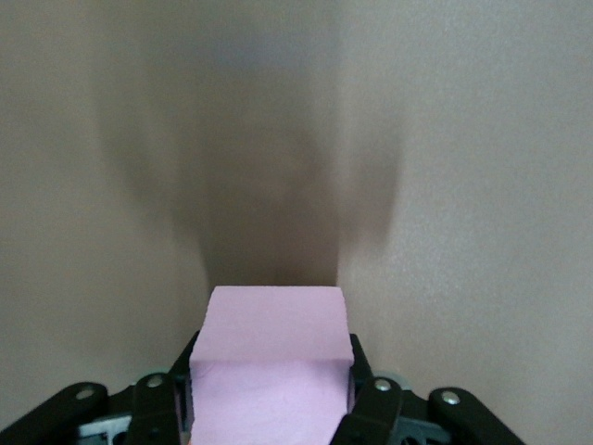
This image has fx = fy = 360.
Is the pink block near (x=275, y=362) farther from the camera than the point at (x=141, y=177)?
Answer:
No.
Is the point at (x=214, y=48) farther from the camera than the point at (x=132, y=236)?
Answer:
No.
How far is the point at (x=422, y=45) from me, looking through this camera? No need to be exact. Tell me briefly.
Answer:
Looks like 0.15 m.
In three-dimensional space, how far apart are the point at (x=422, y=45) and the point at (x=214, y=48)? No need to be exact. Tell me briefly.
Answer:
I'd say 0.09 m.
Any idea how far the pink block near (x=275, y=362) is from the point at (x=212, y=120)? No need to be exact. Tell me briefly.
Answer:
Estimated: 0.11 m.
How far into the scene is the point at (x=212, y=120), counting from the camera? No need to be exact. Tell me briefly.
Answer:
0.17 m from the camera.
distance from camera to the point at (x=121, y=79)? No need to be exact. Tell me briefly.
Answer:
Depth: 0.17 m.
